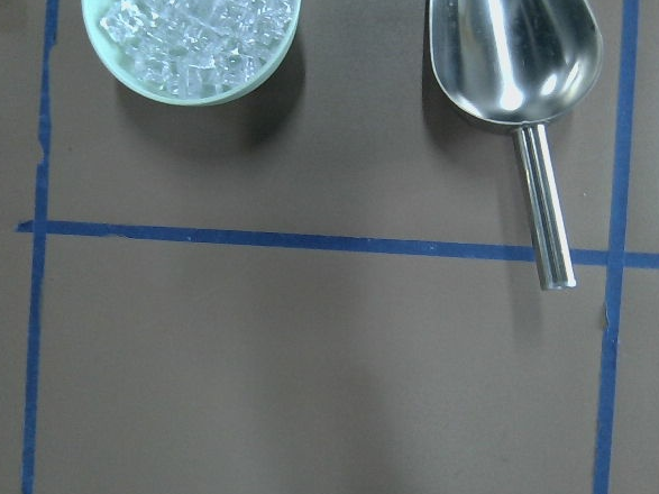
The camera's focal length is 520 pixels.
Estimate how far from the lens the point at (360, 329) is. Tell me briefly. 35.7 centimetres or so.
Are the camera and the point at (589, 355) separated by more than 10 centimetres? yep
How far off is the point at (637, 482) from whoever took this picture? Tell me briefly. Looks like 33.9 centimetres.
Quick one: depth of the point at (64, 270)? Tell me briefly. 38.0 centimetres.
